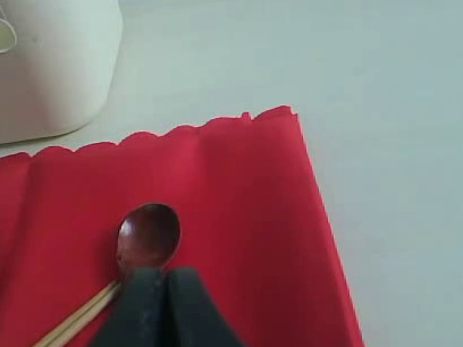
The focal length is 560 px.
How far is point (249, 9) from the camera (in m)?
0.596
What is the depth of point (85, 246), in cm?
36.7
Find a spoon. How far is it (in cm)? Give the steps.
Location: (150, 235)
Edge pixels: (117, 240), (179, 240)
Size in the image = 179 - 117 = 62 px
True size ≈ 4.0 cm
Distance from the camera = focal length · true size / size in the image = 560 · 4.0 / 62 = 36.1 cm
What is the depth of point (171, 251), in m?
0.342
